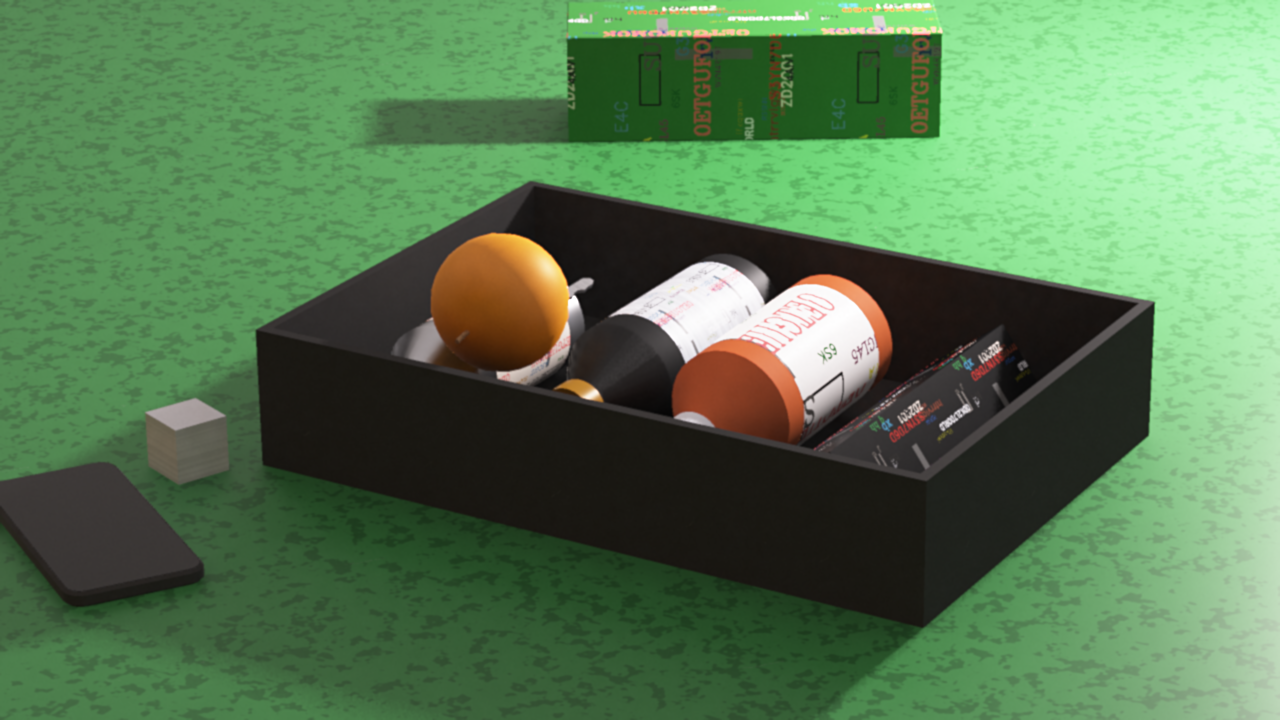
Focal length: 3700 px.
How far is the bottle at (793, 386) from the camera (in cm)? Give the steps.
True size ≈ 6.6 cm
Opposite edges: (746, 320), (822, 426)
Size in pixels = √((822 − 746)² + (426 − 320)²) = 130 px
Distance from the camera = focal length × true size / size in pixels = 3700 × 6.6 / 130 = 187.8 cm
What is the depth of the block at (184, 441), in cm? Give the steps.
True size ≈ 4.2 cm
Opposite edges: (148, 452), (226, 430)
Size in pixels = √((226 − 148)² + (452 − 430)²) = 81 px
Distance from the camera = focal length × true size / size in pixels = 3700 × 4.2 / 81 = 191.9 cm
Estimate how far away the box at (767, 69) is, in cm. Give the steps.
True size ≈ 23.8 cm
Opposite edges: (567, 72), (941, 67)
Size in pixels = √((941 − 567)² + (72 − 67)²) = 374 px
Distance from the camera = focal length × true size / size in pixels = 3700 × 23.8 / 374 = 235.5 cm
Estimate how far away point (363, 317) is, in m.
1.95
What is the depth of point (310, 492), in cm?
187.2
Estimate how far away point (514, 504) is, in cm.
182.6
